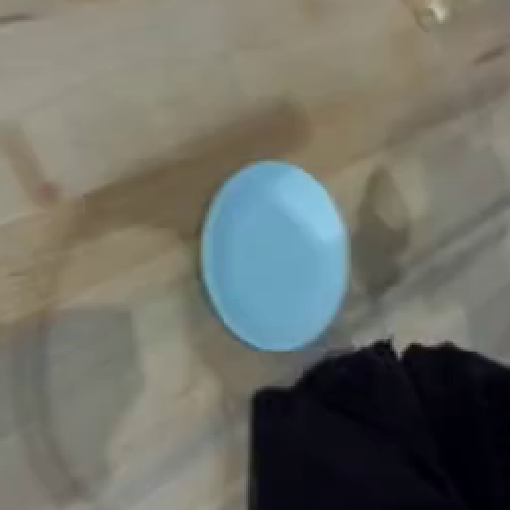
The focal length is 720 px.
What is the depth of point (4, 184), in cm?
34.1
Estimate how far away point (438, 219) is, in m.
0.541
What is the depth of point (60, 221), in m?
0.358
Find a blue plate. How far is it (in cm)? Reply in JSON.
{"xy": [276, 256], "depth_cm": 43.8}
